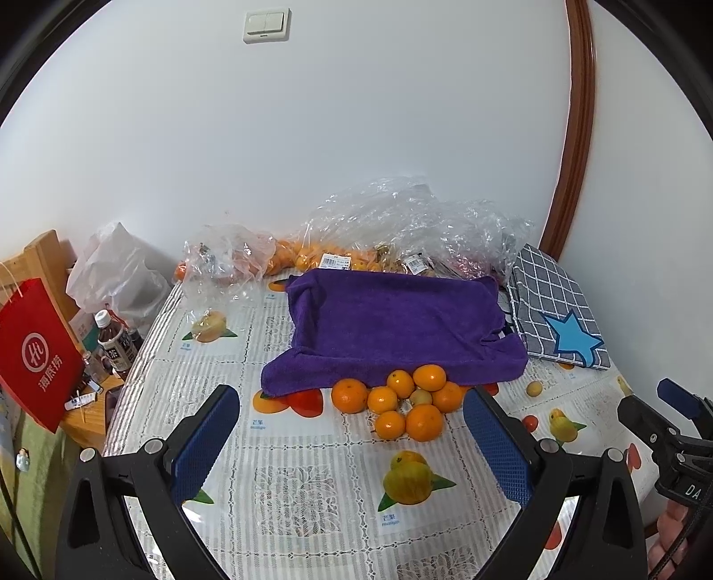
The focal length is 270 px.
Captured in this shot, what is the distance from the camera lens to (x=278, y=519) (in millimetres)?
192

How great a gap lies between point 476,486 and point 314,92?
67.9cm

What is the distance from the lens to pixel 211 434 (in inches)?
3.09

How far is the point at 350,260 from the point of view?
51.6 centimetres

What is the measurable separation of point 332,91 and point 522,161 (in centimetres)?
49.9

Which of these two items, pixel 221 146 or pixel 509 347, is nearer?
pixel 509 347

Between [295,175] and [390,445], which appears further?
[295,175]

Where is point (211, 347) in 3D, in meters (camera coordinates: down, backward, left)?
(0.055, -0.354, 0.202)

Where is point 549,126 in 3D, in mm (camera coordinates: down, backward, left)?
(-491, -469, -532)

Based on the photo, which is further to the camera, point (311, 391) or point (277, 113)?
point (277, 113)

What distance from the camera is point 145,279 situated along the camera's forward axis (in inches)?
18.12

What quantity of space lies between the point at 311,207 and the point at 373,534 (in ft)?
1.890

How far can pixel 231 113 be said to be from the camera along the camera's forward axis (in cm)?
41.2

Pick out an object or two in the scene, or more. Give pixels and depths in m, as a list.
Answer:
- oranges (401,401): 0.317 m
- fruit-print tabletop (290,490): 0.216 m

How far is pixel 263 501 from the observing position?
204 millimetres

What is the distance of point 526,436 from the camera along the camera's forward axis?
0.069 meters

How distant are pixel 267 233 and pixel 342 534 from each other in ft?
1.865

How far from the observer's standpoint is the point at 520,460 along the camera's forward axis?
6.0 centimetres
